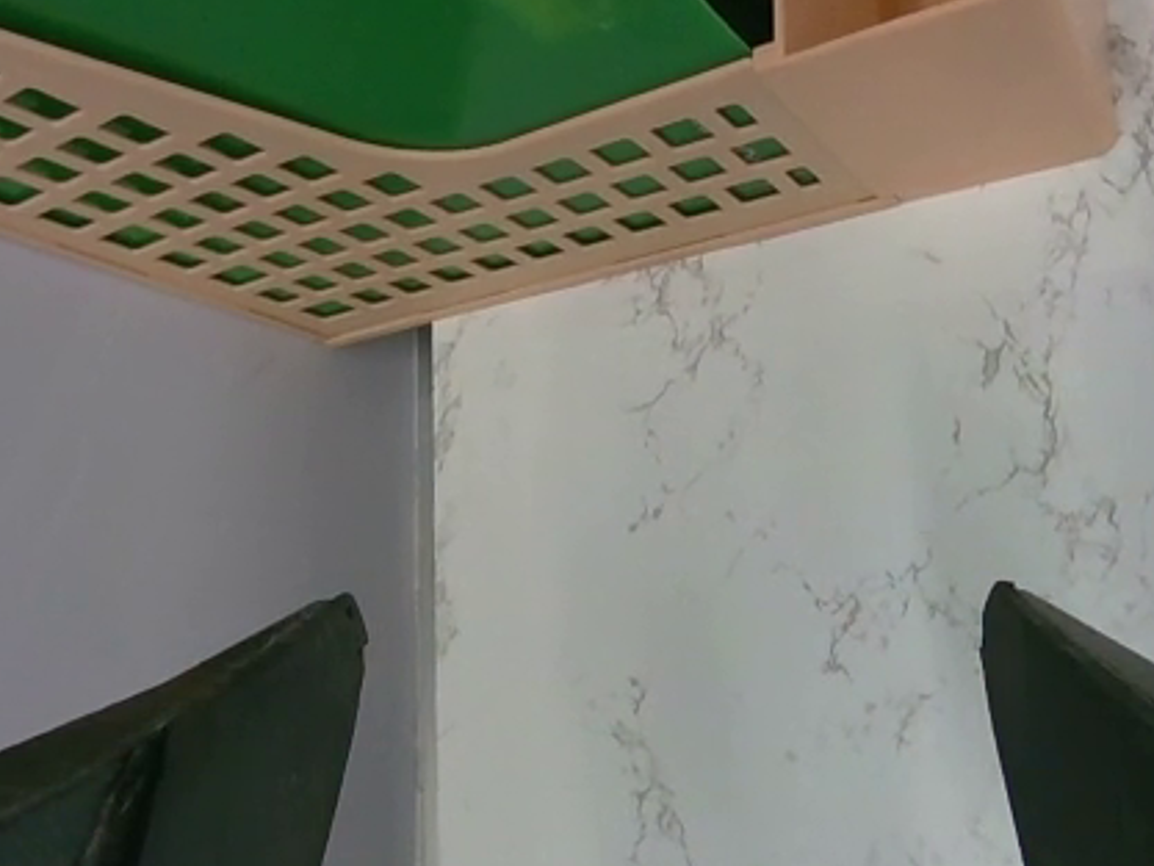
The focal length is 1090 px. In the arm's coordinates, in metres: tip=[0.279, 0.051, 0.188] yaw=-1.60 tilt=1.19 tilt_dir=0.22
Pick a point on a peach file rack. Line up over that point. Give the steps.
Peach file rack: pixel (886, 81)
Where the gripper would land: (1021, 683)
Error right in the picture: about -0.001 m
Error up in the picture: about 0.143 m
Picture right, in the arm's axes = (cos(yaw), sin(yaw)) = (cos(-1.60), sin(-1.60)) = (-0.029, -1.000)
Picture up, in the arm's axes = (-sin(yaw), cos(yaw)) = (1.000, -0.029)
Move = error right * picture right + error up * picture up = -0.001 * (-0.029, -1.000) + 0.143 * (1.000, -0.029) = (0.143, -0.003) m
Target = tip + move = (0.279, 0.051) + (0.143, -0.003) = (0.422, 0.048) m
Distance to move = sqrt(0.143^2 + (-0.003)^2) = 0.143 m
Lined up already (within 0.02 m)? 0.143 >= 0.02, so no
